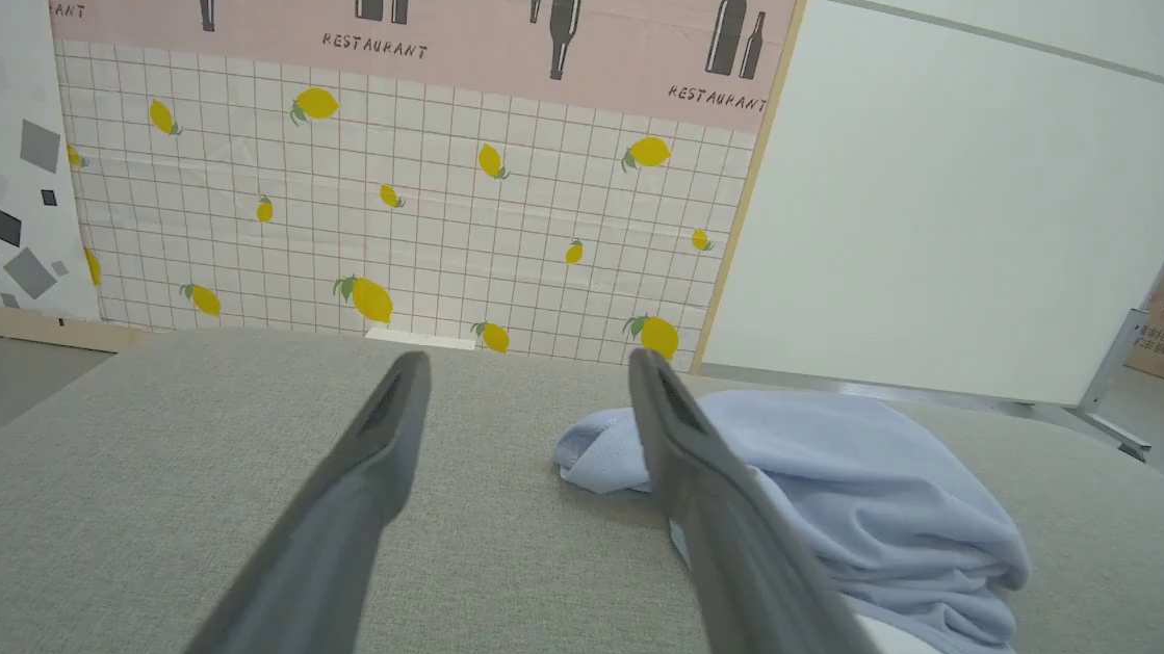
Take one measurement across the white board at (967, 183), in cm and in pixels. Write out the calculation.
Physical size ~ 80.1 cm
Edges: (918, 387), (1002, 43)
Size in the image = sqrt((1002 - 918)**2 + (387 - 43)**2) = 354 px
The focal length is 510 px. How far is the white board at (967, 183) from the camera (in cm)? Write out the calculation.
Depth = focal length * physical size / size in the image = 510 * 80.1 / 354 = 115.4 cm
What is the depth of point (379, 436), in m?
0.083
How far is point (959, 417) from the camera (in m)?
0.538
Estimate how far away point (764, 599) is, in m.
0.058
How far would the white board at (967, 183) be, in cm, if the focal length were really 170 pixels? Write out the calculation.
Depth = focal length * physical size / size in the image = 170 * 80.1 / 354 = 38.5 cm
